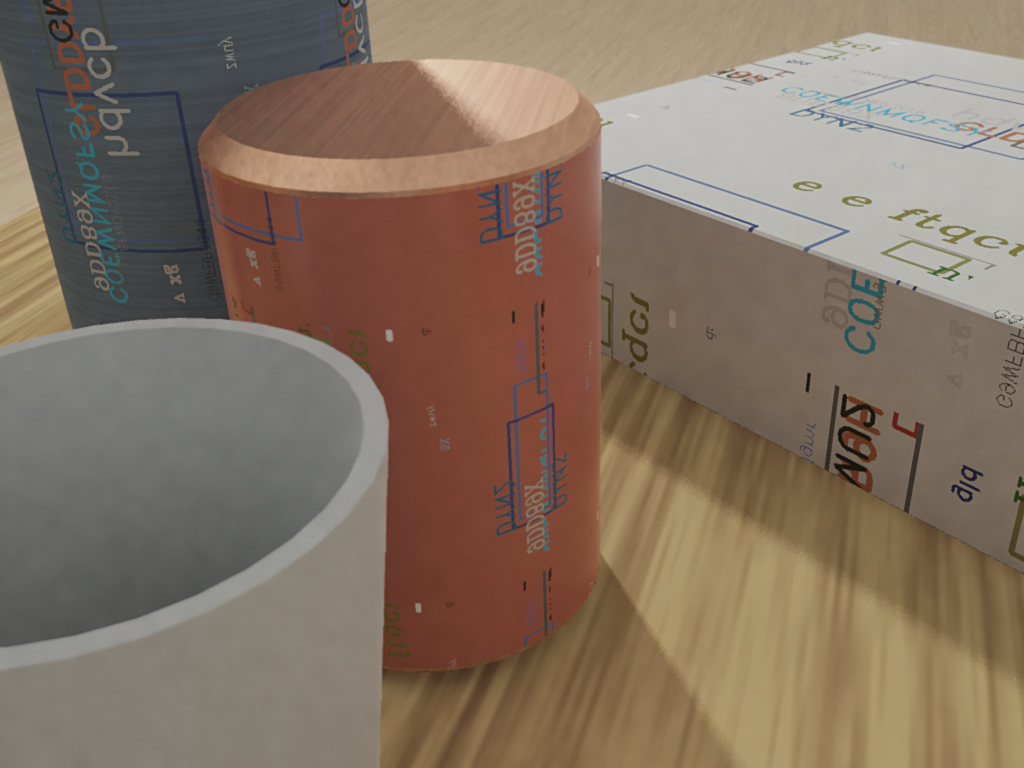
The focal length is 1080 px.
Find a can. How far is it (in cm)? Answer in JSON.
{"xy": [446, 317], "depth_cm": 18.1}
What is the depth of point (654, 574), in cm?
25.0
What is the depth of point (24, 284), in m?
0.409
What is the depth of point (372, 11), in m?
4.022
